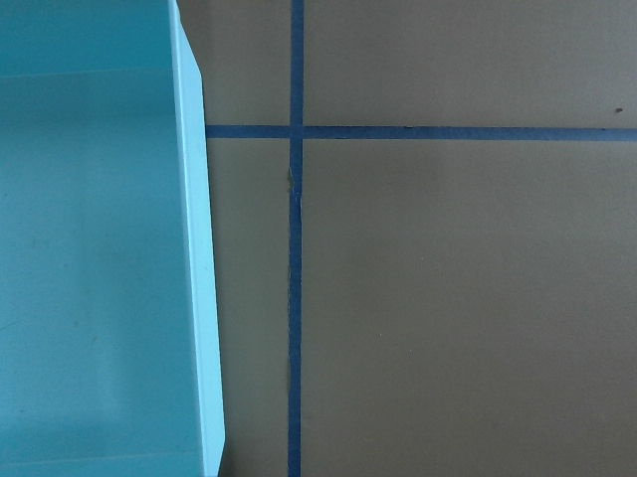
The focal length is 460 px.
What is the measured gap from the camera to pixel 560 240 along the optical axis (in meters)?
0.376

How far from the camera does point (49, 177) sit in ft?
1.185

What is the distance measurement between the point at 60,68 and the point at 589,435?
51.5 cm

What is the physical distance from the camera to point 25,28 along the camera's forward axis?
0.300 m

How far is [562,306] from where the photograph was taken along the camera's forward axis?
376 millimetres

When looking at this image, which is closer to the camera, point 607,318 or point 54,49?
point 54,49

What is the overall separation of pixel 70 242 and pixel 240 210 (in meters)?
0.135

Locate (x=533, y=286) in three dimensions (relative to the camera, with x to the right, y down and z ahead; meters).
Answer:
(0.175, 0.041, 0.375)

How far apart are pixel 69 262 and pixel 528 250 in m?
0.367

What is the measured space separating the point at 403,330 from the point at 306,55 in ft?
0.773

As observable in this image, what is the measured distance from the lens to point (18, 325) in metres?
0.360

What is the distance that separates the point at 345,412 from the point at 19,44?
364mm

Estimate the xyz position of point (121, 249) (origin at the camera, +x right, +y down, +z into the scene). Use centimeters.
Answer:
(-15.6, 1.0, 36.3)

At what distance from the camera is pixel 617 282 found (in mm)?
377

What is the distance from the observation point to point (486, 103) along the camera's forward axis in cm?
37.4

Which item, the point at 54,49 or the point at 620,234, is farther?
the point at 620,234

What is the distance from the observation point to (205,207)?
33.6 centimetres

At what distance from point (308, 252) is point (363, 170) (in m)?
0.080

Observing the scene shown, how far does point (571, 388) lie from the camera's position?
0.376 meters

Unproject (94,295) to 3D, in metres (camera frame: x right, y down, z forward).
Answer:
(-0.178, 0.046, 0.362)
